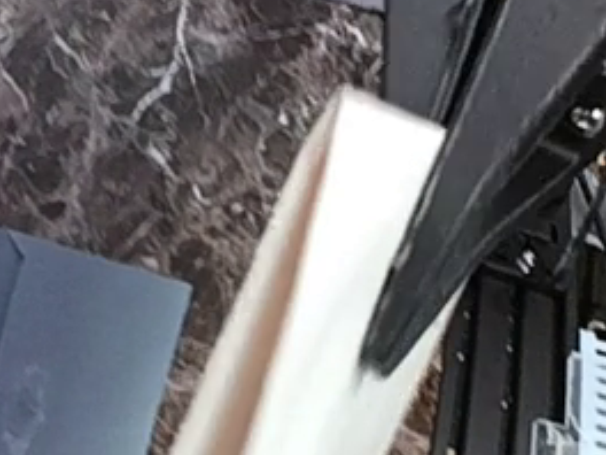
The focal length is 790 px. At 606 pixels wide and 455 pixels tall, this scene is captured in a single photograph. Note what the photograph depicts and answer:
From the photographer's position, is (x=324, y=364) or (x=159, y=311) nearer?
(x=324, y=364)

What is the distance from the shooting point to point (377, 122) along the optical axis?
0.102 metres

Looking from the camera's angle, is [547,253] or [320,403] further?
[547,253]

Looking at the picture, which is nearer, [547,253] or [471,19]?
[471,19]

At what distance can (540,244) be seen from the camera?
0.502 metres

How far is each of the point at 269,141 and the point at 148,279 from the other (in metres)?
0.142

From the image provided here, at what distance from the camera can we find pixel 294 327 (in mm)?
94

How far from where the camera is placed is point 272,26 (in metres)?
0.600

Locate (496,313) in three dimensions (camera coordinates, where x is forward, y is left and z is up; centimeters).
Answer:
(46.8, -11.8, -5.1)

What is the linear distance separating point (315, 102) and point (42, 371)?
27.8 cm

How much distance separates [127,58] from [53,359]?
250mm

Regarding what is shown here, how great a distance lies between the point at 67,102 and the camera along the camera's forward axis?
504 mm

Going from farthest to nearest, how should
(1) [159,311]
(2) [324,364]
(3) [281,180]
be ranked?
(3) [281,180] → (1) [159,311] → (2) [324,364]

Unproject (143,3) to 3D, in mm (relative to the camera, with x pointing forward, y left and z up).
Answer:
(588, 122, 175)

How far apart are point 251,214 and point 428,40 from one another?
14.37 inches

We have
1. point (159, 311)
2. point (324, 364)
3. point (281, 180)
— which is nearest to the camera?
point (324, 364)

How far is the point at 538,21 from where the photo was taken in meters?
0.109

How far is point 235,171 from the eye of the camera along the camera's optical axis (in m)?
0.495

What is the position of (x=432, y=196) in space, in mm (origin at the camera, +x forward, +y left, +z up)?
(112, -19, 4)

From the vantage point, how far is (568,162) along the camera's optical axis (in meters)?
0.145

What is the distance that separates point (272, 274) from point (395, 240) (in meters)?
0.023

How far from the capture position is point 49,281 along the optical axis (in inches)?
15.87

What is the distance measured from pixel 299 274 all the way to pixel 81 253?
34.6 centimetres
